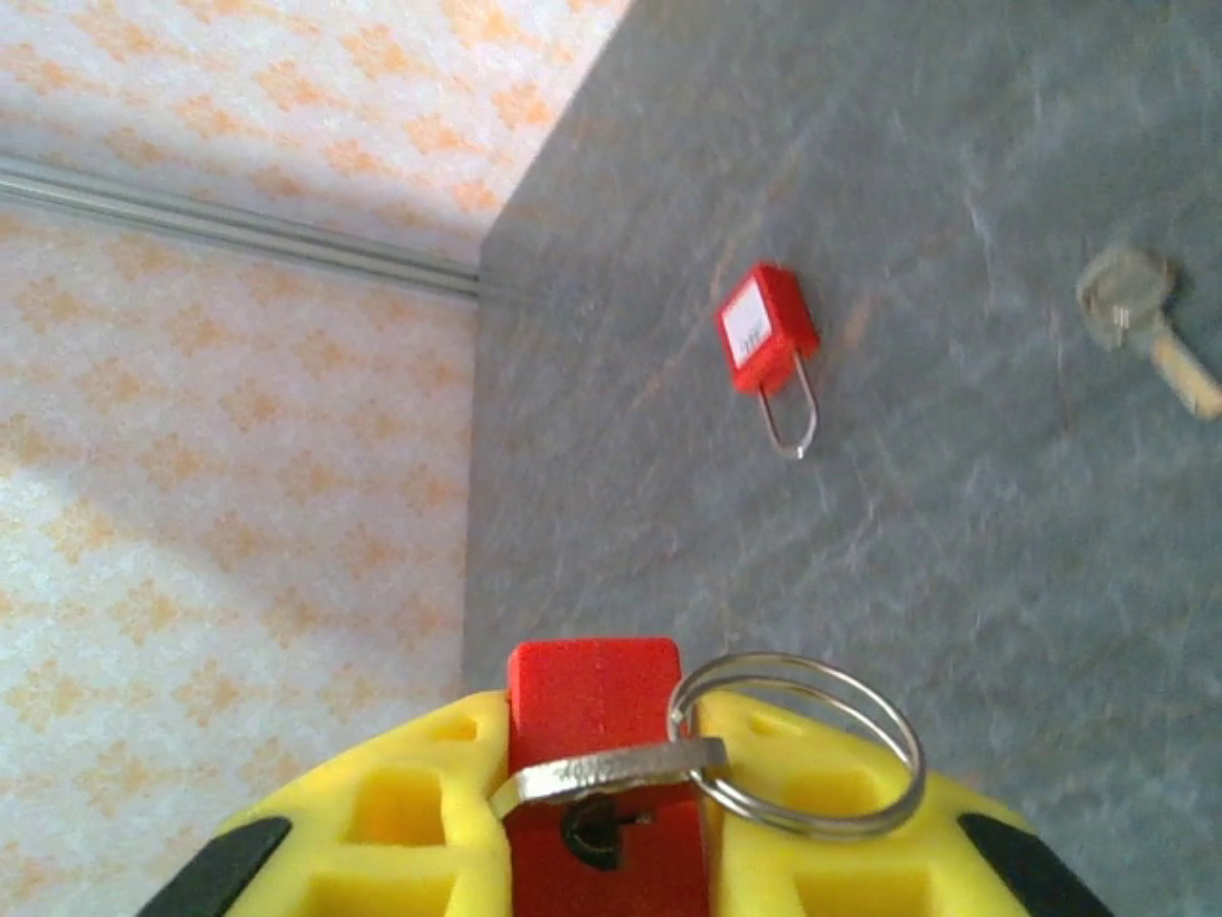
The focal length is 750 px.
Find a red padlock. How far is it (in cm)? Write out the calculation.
Position in the image: (766, 325)
Edge pixels: (752, 271), (801, 455)
Apparent span = sqrt((801 - 752)^2 + (455 - 271)^2) = 190 px
Actual span ≈ 8.5 cm
Distance from the camera = focal length * actual span / apparent span = 750 * 8.5 / 190 = 33.6 cm
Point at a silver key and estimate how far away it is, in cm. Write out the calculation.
Position in the image: (562, 782)
Edge pixels: (491, 797), (723, 750)
Apparent span = sqrt((723 - 491)^2 + (797 - 750)^2) = 237 px
Actual span ≈ 2.2 cm
Distance from the camera = focal length * actual span / apparent span = 750 * 2.2 / 237 = 7.0 cm
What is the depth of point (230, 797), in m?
0.668
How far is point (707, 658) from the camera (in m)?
0.362
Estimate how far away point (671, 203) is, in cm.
45.2
